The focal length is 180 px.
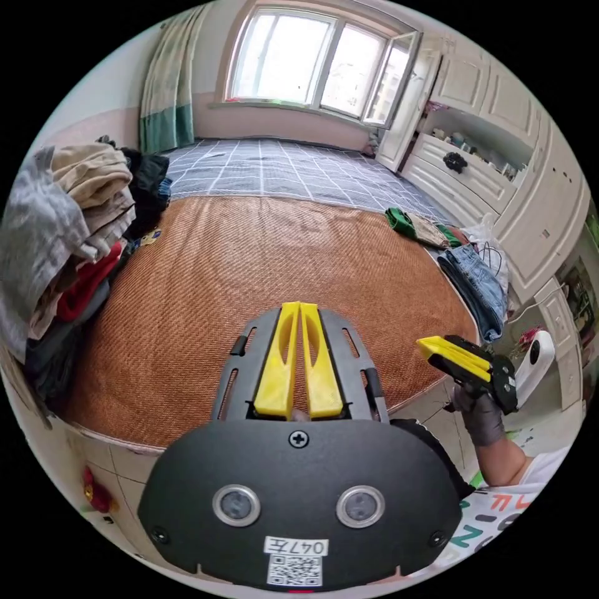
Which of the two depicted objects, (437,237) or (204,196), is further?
(437,237)

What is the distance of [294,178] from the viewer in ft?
4.00

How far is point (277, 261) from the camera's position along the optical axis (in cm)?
63.4

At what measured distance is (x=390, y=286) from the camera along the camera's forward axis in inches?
27.44

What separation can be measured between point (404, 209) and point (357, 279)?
1.38 meters

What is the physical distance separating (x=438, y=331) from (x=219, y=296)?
0.86m

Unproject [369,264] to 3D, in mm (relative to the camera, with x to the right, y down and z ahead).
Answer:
(310, -183, 745)

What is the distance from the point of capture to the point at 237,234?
67.1 centimetres

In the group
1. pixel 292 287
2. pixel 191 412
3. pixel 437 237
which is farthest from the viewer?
pixel 437 237

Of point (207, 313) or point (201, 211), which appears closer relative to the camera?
point (207, 313)

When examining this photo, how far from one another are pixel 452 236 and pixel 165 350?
1.99 metres

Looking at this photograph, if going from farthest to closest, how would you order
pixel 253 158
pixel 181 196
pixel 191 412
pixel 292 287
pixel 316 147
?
1. pixel 316 147
2. pixel 253 158
3. pixel 181 196
4. pixel 292 287
5. pixel 191 412

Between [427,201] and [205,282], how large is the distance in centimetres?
285.7

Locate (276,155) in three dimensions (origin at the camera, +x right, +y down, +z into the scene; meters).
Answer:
(-0.283, -1.751, 1.605)

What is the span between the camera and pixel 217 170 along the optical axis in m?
1.09

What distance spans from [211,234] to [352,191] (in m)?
1.24

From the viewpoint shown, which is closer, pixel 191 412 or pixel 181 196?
pixel 191 412

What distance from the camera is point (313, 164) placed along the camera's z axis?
64.46 inches

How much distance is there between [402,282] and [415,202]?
5.907 ft

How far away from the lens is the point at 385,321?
1.914 ft

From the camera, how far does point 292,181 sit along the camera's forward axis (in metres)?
1.16

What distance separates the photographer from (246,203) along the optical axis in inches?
32.69

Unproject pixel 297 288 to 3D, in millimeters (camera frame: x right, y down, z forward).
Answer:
(-12, -56, 582)
